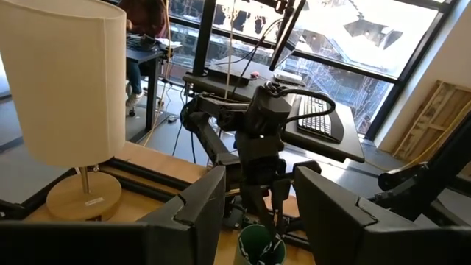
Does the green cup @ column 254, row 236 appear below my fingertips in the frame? Yes
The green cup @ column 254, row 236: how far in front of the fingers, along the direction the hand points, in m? 0.252 meters
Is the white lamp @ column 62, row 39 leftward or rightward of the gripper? Left
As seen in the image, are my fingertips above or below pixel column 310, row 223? Above
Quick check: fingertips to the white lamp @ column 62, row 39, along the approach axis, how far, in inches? 8.5 inches
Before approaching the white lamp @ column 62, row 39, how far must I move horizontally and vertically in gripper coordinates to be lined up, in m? Left by 0.227 meters / up by 0.067 meters
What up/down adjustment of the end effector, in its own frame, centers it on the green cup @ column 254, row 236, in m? Down by 0.271 meters
